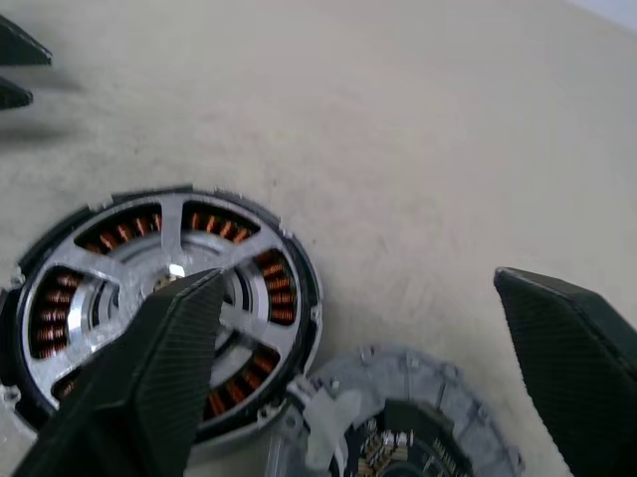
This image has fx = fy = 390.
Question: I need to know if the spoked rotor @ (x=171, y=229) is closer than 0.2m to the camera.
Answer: yes

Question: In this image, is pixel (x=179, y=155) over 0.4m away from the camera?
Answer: no

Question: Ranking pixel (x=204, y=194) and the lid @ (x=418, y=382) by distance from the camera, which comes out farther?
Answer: Pixel (x=204, y=194) is deeper.

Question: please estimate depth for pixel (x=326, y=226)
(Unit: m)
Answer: Estimated at 0.188m.

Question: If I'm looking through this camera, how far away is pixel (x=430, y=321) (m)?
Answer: Close to 0.166m.

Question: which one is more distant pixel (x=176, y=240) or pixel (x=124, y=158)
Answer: Pixel (x=124, y=158), it's more distant.

